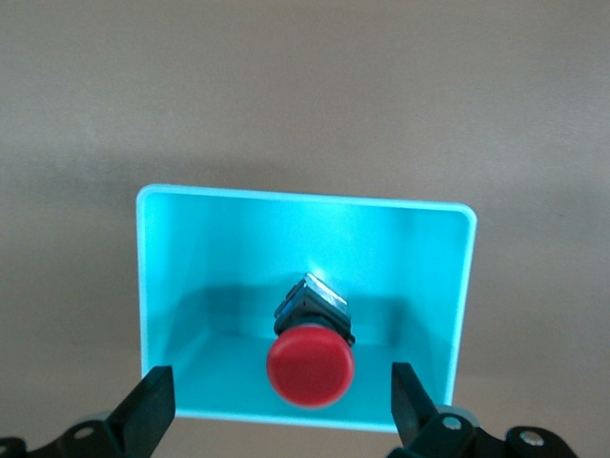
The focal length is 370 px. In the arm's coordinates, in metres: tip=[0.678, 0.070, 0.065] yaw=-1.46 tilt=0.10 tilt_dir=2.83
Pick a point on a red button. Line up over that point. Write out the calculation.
Red button: pixel (310, 360)
Going straight down, the gripper lands at: (284, 372)
Offset right in the picture ≈ 0.011 m
Offset up in the picture ≈ 0.010 m
Picture right, in the arm's axes = (cos(yaw), sin(yaw)) = (cos(-1.46), sin(-1.46)) = (0.111, -0.994)
Picture up, in the arm's axes = (-sin(yaw), cos(yaw)) = (0.994, 0.111)
Move = offset right * picture right + offset up * picture up = 0.011 * (0.111, -0.994) + 0.010 * (0.994, 0.111) = (0.011, -0.010) m
New position = tip + move = (0.678, 0.070) + (0.011, -0.010) = (0.689, 0.060) m
Length of the move = sqrt(0.011^2 + (-0.010)^2) = 0.015 m
Lined up already (within 0.02 m)? 0.015 < 0.02, so yes
